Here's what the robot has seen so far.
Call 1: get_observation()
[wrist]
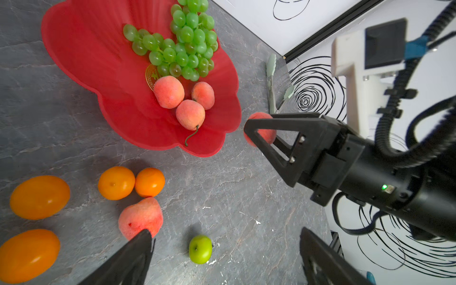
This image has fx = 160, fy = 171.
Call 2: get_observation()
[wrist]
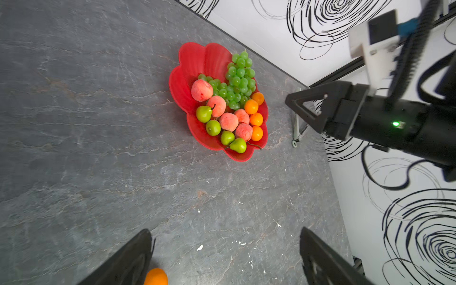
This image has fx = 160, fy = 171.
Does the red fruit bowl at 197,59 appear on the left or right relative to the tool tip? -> left
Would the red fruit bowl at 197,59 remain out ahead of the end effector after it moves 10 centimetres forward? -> yes
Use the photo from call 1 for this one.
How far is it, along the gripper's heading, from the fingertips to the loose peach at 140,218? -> 4.8 centimetres
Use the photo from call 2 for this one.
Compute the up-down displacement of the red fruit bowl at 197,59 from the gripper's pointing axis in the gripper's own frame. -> 8.6 centimetres up
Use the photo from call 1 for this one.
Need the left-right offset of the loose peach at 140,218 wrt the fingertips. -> 8.5 centimetres to the left
